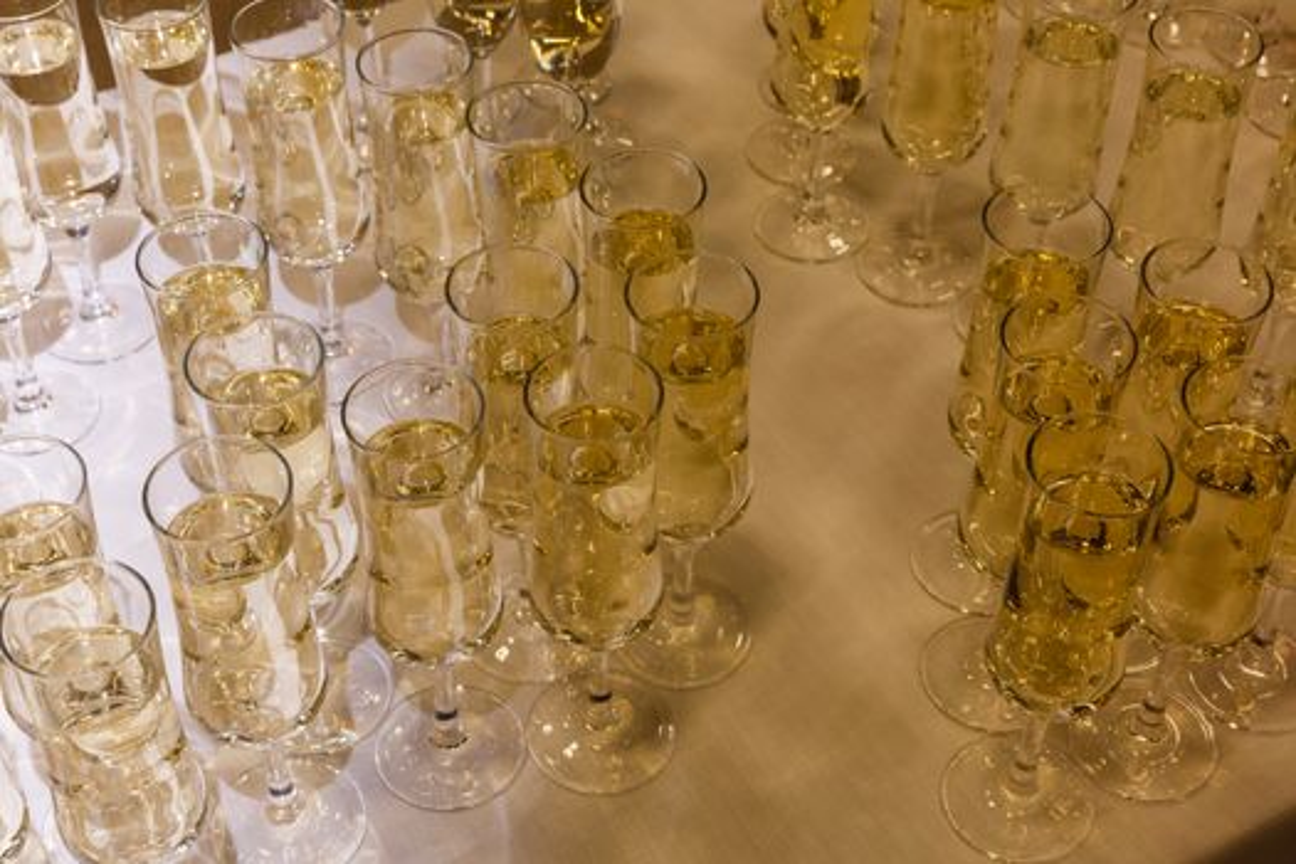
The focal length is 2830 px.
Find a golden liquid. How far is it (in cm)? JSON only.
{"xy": [243, 618], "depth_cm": 101.6}
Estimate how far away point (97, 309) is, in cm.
130.4
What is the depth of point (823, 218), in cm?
136.9
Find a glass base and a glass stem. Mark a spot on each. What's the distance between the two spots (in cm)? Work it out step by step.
Glass base: pixel (1141, 754), depth ≈ 113.3 cm
Glass stem: pixel (445, 709), depth ≈ 112.6 cm
Difference across the image ≈ 27.9 cm
Depth difference = 113.3 - 112.6 = 0.7 cm
Straight-line distance = √(difference across the image² + depth difference²) = √(27.9² + 0.7²) = 27.9 cm
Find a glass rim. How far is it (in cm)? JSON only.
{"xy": [208, 445], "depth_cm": 106.1}
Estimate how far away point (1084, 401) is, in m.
1.108
